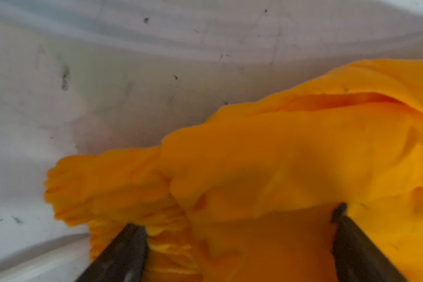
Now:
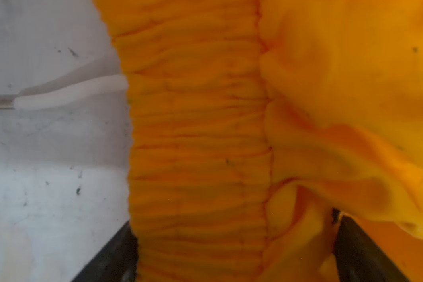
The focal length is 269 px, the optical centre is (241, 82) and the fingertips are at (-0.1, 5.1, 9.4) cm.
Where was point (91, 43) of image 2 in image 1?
[36, 208]
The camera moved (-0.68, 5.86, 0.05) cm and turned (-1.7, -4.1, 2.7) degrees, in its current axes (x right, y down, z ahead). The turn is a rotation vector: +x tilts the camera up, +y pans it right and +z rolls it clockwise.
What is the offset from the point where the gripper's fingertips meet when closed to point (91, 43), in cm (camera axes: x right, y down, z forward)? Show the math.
Match in image 1: (36, 208)
Lens distortion: small
With the camera's turn undone = (36, 208) rotated by (1.7, 4.1, -2.7) degrees = (73, 201)
Shift in y = 201 - 43 = 158 px
Pixels from centre = 201 - 82 = 119 px
Depth = (focal length × move down - pixels from centre × move ahead) / shift = (269 × 5.86 - 119 × 0.05) / 158 = (1576.34 - 5.95) / 158 = 1570.39 / 158 = 9.9 cm
Right of the camera = (x - centre x) × depth / focal length = (91 - 241) × 9.9 / 269 = -5.5 cm
Down from the camera = (y - centre y) × depth / focal length = (43 - 82) × 9.9 / 269 = -1.4 cm
Offset = (right, down, depth) - fingertips = (-5.5, -1.4, 9.9) - (-0.1, 5.1, 9.4) = (-5.4, -6.5, 0.5) cm
Between the fingers? no
